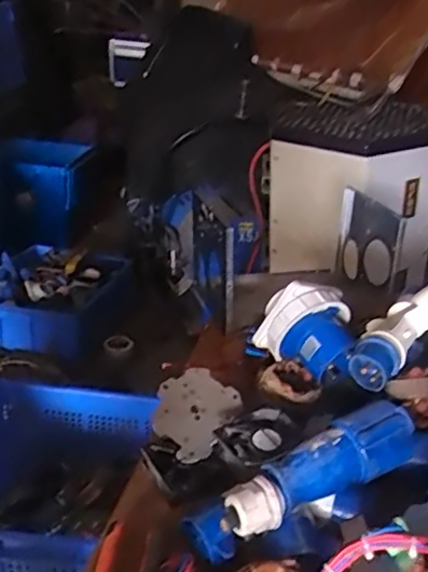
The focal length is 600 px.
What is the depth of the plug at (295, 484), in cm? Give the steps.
Endpoints: (188, 538), (410, 417)
Real size ~ 23.2 cm
Size in the image = sqrt((410 - 188)**2 + (538 - 417)**2) = 253 px
Depth = focal length * real size / size in the image = 600 * 23.2 / 253 = 55.0 cm
